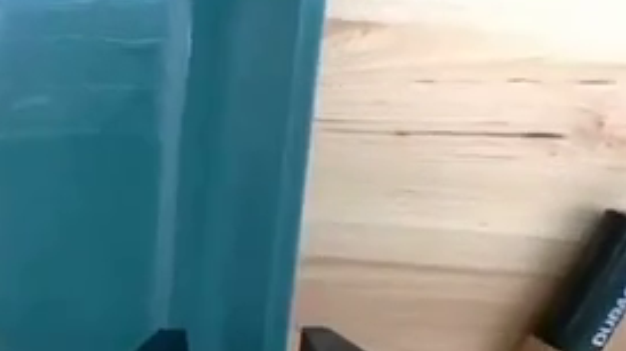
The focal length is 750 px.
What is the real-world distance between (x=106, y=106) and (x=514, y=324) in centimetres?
10.6

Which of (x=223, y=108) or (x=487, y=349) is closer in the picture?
(x=223, y=108)

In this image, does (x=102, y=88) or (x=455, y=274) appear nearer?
(x=102, y=88)

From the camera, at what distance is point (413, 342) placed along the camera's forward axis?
179 mm

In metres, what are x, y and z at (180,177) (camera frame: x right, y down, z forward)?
(-0.029, 0.000, 0.160)

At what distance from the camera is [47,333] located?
0.161 metres

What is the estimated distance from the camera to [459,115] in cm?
17.3

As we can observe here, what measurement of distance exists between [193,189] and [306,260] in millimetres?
32

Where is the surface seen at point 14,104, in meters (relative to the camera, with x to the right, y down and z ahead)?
(-0.064, -0.016, 0.154)

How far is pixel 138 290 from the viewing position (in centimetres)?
16.3

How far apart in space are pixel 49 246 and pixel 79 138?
2.5 cm

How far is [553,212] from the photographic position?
0.588 ft

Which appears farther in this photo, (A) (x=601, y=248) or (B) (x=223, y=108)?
(A) (x=601, y=248)

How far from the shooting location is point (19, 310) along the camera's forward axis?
159 millimetres

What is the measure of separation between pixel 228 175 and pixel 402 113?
0.152 feet

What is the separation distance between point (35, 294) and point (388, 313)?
0.268ft

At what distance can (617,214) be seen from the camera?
0.565 feet

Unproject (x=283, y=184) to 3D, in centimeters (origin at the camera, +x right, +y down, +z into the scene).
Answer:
(-0.5, 0.1, 10.5)

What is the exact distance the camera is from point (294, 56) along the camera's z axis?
0.103 m

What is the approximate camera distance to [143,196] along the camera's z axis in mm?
160
